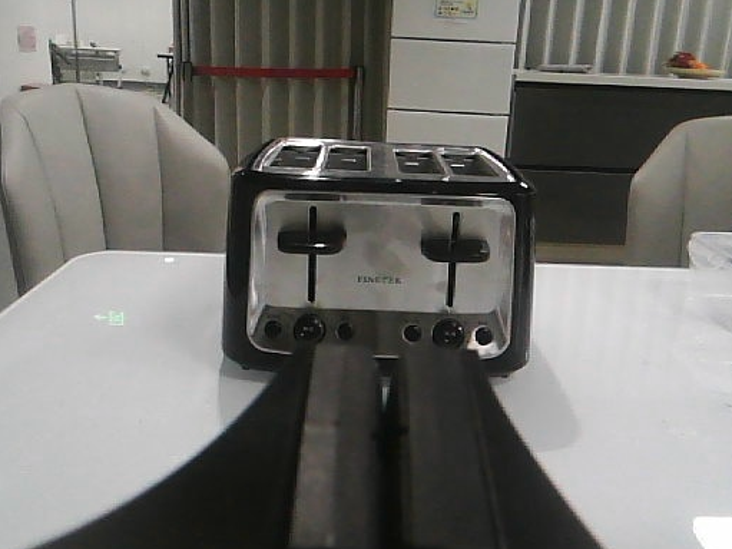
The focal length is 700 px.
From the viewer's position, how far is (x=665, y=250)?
165.5 cm

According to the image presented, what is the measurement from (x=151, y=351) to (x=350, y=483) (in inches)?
23.41

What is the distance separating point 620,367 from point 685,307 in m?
0.214

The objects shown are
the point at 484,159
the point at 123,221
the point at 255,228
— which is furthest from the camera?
the point at 123,221

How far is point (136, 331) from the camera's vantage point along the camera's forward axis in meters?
0.686

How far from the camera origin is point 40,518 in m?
0.424

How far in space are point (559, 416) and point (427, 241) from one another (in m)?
0.172

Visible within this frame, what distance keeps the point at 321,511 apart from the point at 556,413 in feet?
1.700

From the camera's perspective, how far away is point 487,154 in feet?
2.312

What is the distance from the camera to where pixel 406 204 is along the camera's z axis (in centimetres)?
55.0

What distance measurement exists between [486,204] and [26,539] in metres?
0.376

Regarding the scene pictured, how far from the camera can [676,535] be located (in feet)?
1.399

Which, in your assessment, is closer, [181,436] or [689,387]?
[181,436]

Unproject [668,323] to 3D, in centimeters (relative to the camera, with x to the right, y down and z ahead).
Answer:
(32.6, 5.2, 75.6)

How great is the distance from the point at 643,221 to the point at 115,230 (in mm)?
1198

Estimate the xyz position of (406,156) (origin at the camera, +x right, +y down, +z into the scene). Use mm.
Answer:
(38, -113, 667)

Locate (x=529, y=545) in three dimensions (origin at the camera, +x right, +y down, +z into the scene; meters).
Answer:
(0.016, 0.026, 0.070)

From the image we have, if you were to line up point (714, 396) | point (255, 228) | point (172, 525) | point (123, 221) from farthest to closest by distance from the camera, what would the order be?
point (123, 221) > point (714, 396) > point (255, 228) > point (172, 525)

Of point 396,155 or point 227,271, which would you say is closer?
point 227,271

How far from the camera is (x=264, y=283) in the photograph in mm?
574

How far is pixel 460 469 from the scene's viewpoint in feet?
0.269

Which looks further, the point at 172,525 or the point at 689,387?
the point at 689,387

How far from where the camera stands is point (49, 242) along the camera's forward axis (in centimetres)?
138.0
